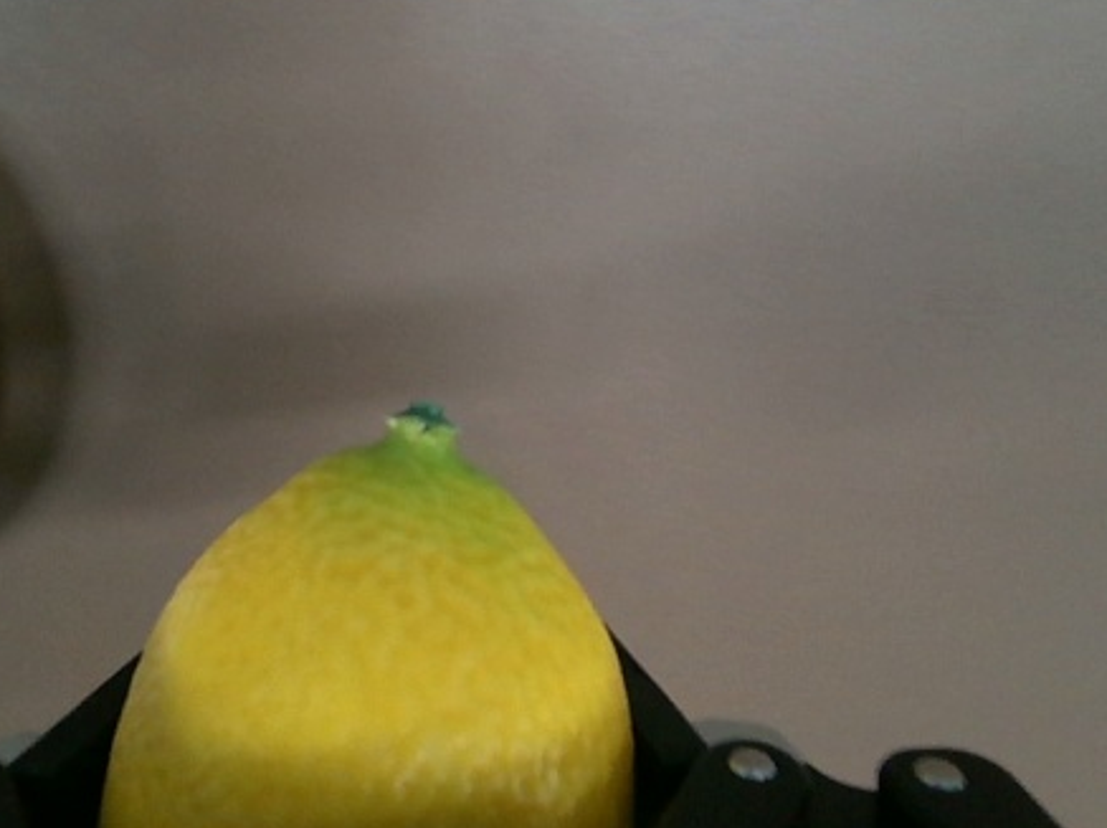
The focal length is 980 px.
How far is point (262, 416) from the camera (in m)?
0.30
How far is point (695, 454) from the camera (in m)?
0.31
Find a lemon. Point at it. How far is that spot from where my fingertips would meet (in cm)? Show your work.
Where the fingertips would meet: pixel (387, 647), depth: about 16.4 cm
Lemon: pixel (376, 702), depth: about 9.7 cm
Ahead = object depth - fingertip depth = 9.7 - 16.4 = -6.7 cm
Right of the fingertips: about 0.3 cm
Down from the fingertips: about -1.9 cm
Total distance = sqrt(ahead^2 + right^2 + down^2) = sqrt((-6.7)^2 + 0.3^2 + (-1.9)^2) = 7.0 cm
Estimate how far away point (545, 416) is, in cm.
30.3
